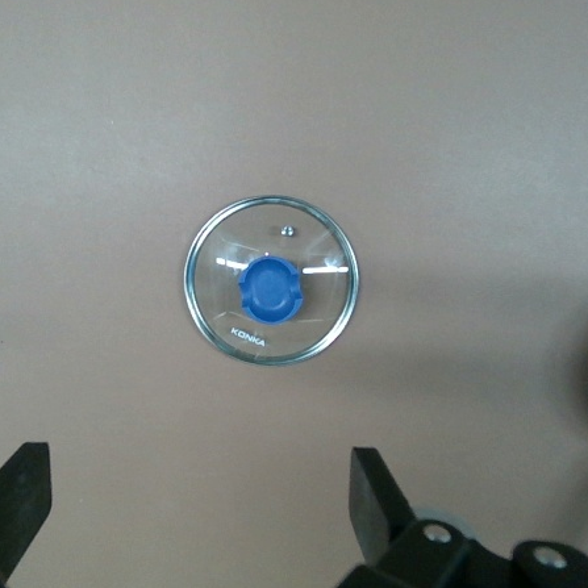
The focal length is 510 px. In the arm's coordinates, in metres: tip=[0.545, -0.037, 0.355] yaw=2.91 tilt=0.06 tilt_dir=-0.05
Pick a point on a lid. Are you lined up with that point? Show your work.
Lid: at (270, 280)
Going straight down, the gripper lands at: (244, 309)
Gap right in the image ≈ 0.026 m
Gap up in the image ≈ 0.035 m
Image right, in the arm's axes = (cos(yaw), sin(yaw)) = (cos(2.91), sin(2.91)) = (-0.973, 0.230)
Image up, in the arm's axes = (-sin(yaw), cos(yaw)) = (-0.230, -0.973)
Move = gap right * image right + gap up * image up = 0.026 * (-0.973, 0.230) + 0.035 * (-0.230, -0.973) = (-0.033, -0.028) m
Target = tip + move = (0.545, -0.037) + (-0.033, -0.028) = (0.512, -0.065) m
Length of the move = sqrt((-0.033)^2 + (-0.028)^2) = 0.043 m
Lined up (within 0.02 m)? 0.043 >= 0.02, so no
